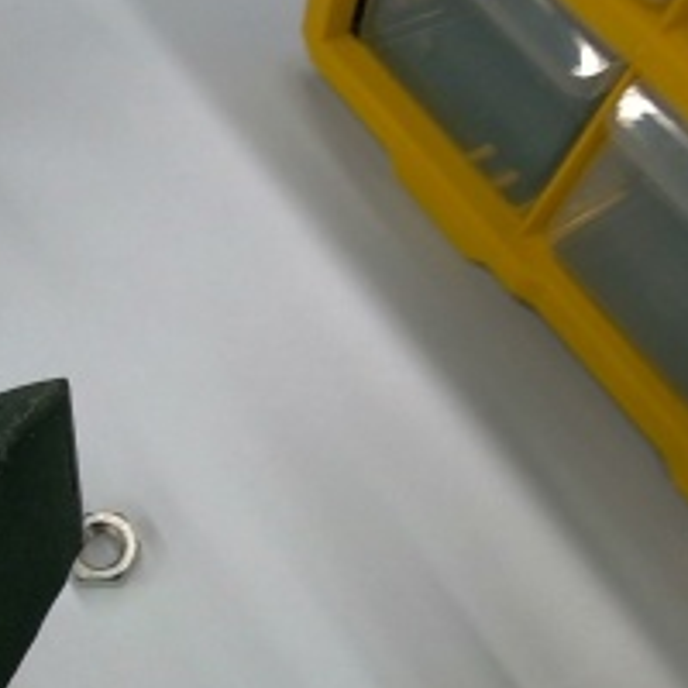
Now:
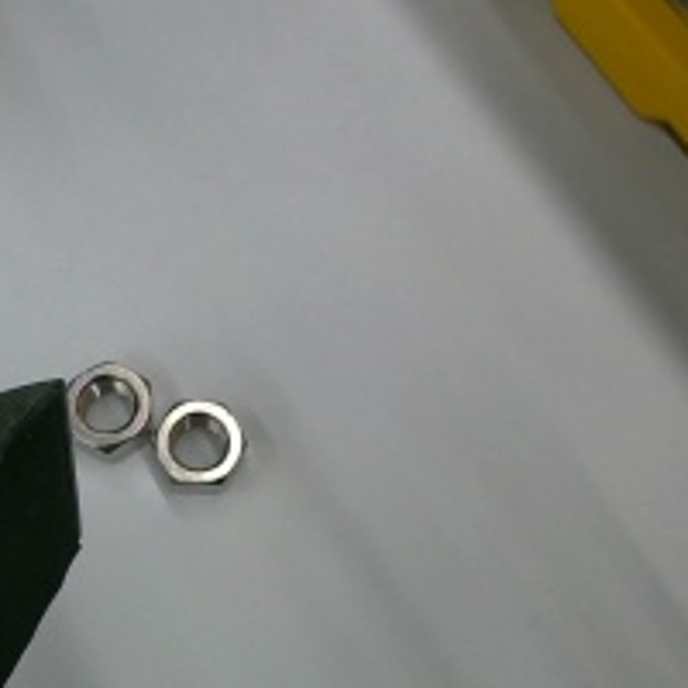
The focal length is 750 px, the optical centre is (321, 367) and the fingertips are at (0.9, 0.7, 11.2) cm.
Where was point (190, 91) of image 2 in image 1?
[96, 254]
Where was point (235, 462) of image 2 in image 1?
[131, 560]
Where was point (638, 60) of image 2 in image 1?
[457, 216]
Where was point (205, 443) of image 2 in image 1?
[107, 546]
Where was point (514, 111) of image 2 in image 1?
[363, 259]
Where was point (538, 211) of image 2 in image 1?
[383, 341]
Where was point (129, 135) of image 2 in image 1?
[43, 294]
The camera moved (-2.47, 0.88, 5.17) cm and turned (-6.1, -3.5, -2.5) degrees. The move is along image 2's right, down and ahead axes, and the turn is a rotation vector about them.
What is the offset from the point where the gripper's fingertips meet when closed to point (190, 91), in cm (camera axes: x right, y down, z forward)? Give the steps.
In image 1: (96, 254)
Lens distortion: small
Without the rotation = (96, 254) rotated by (6.1, 3.5, 2.5) degrees = (148, 164)
Parallax in y = 164 - 91 = 73 px
Pixels from centre = 164 - 367 = -203 px
Depth = (focal length × move down - pixels from centre × move ahead) / parallax = (750 × 0.88 - (-203) × 5.17) / 73 = (660 - (-1049.51)) / 73 = 1709.51 / 73 = 23.4 cm
Right of the camera = (x - centre x) × depth / focal length = (190 - 321) × 23.4 / 750 = -4.1 cm
Down from the camera = (y - centre y) × depth / focal length = (91 - 367) × 23.4 / 750 = -8.6 cm
Offset = (right, down, depth) - fingertips = (-4.1, -8.6, 23.4) - (0.9, 0.7, 11.2) = (-5.0, -9.3, 12.2) cm
Would closing now pinch that exact spot? no
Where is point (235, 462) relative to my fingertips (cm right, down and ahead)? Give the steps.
In image 1: (131, 560)
Lens distortion: small
Without the rotation = (131, 560) rotated by (6.1, 3.5, 2.5) degrees = (176, 468)
Parallax in x = 176 - 235 = -59 px
Pixels from centre = 176 - 321 = -145 px
Depth = (focal length × move right - pixels from centre × move ahead) / parallax = (750 × (-2.47) - (-145) × 5.17) / (-59) = (-1852.5 - (-749.65)) / (-59) = -1102.85 / (-59) = 18.7 cm
Right of the camera = (x - centre x) × depth / focal length = (235 - 321) × 18.7 / 750 = -2.1 cm
Down from the camera = (y - centre y) × depth / focal length = (462 - 367) × 18.7 / 750 = 2.4 cm
Offset = (right, down, depth) - fingertips = (-2.1, 2.4, 18.7) - (0.9, 0.7, 11.2) = (-3.0, 1.7, 7.5) cm
Would closing now pinch that exact spot? no
